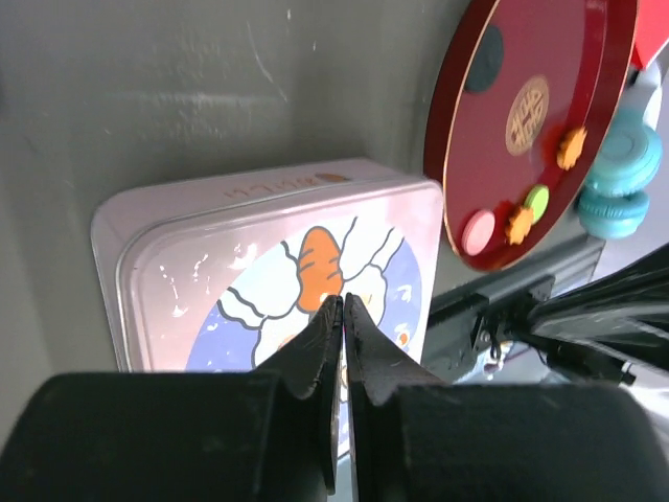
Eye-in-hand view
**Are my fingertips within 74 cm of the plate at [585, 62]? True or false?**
true

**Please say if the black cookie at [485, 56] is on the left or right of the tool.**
My answer: right.

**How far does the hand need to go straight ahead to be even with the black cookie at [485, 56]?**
I'd say 20.6 cm.

